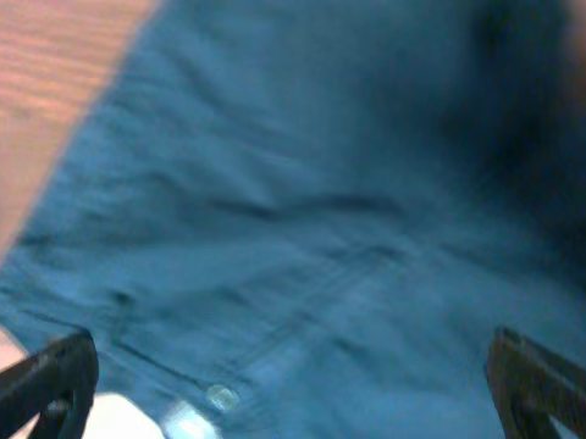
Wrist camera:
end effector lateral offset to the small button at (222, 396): Left: 5 cm
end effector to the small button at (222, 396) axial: 13 cm
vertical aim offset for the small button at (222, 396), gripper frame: Down: 17 cm
